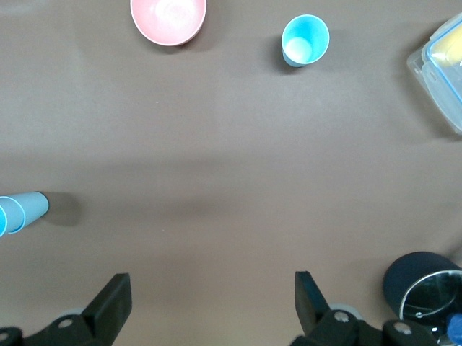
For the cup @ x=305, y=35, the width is 0.083 meters.
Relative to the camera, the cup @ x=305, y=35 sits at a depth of 0.520 meters.
